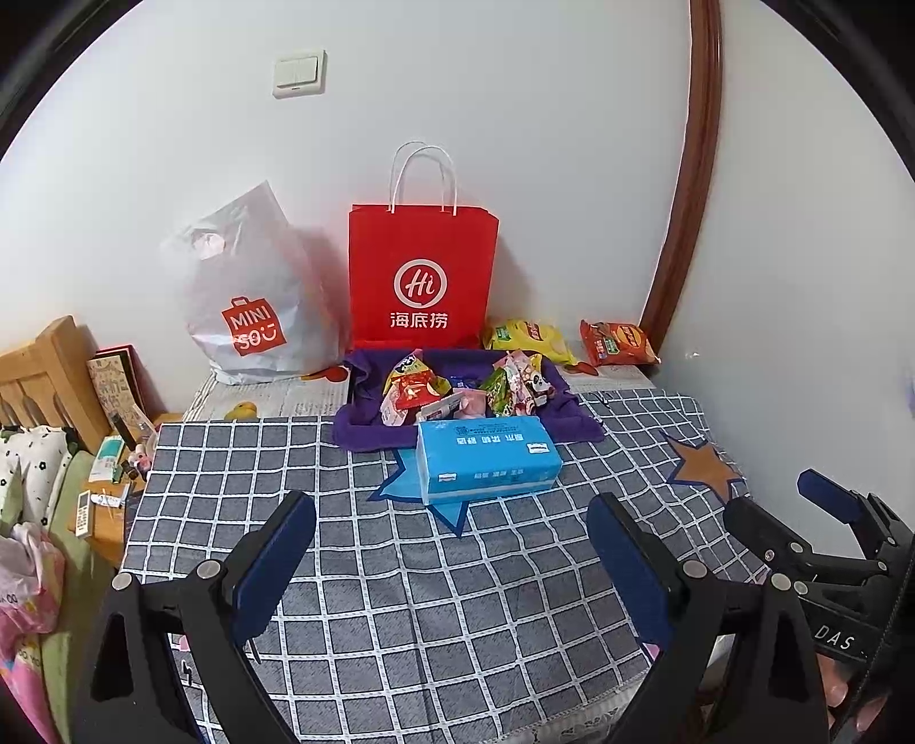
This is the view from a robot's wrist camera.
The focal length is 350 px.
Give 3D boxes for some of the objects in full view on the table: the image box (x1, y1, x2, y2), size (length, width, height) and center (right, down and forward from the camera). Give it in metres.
blue tissue pack: [416, 416, 562, 505]; [0.157, 0.078, 0.059]; [0.032, 0.106, 0.400] m

